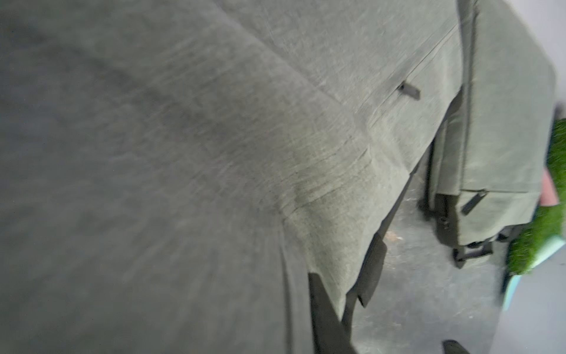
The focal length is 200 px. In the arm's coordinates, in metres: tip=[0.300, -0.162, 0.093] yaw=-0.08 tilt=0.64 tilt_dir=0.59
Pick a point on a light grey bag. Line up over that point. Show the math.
Light grey bag: at (494, 132)
Spot straight below the gripper: (239, 233)
Offset right in the picture: about 0.296 m
Offset up in the picture: about 0.083 m
Picture right, in the arm's axes = (cos(yaw), sin(yaw)) = (cos(-0.08), sin(-0.08)) = (0.997, -0.080)
Picture up, in the arm's axes = (-sin(yaw), cos(yaw)) = (0.080, 0.997)
Move = offset right * picture right + offset up * picture up = 0.296 * (0.997, -0.080) + 0.083 * (0.080, 0.997) = (0.302, 0.059) m
New position = tip + move = (0.300, -0.162) + (0.302, 0.059) = (0.602, -0.103) m
Length of the move = sqrt(0.302^2 + 0.059^2) = 0.308 m
Already lined up (within 0.02 m)? 0.308 >= 0.02, so no
